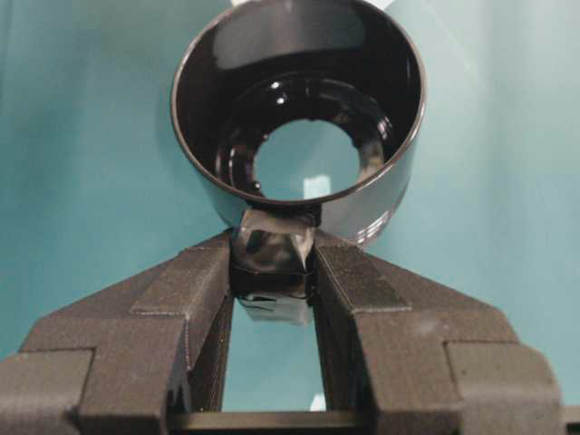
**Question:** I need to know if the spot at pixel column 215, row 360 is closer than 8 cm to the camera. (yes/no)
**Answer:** no

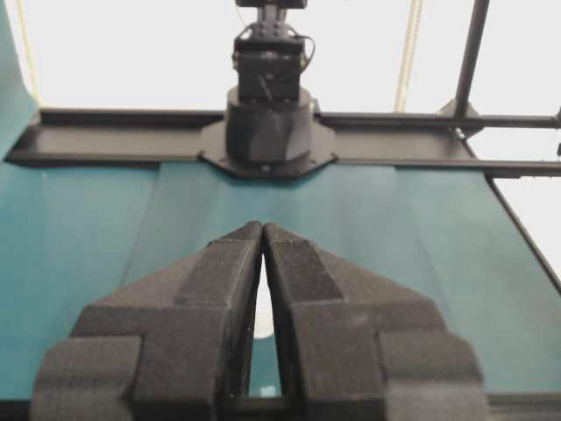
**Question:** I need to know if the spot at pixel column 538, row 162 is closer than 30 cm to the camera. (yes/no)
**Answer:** no

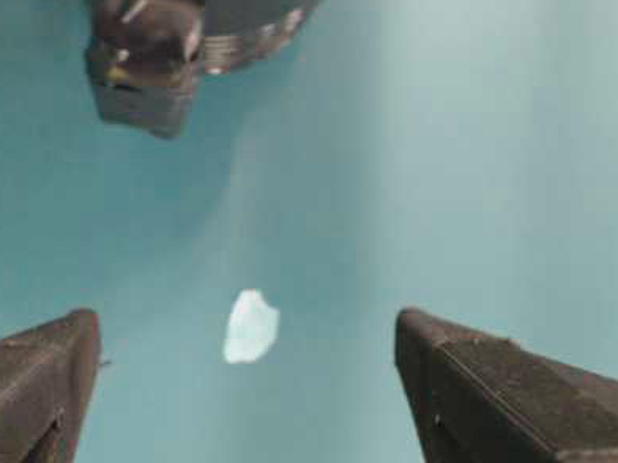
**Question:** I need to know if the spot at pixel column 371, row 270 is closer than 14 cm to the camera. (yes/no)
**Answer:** no

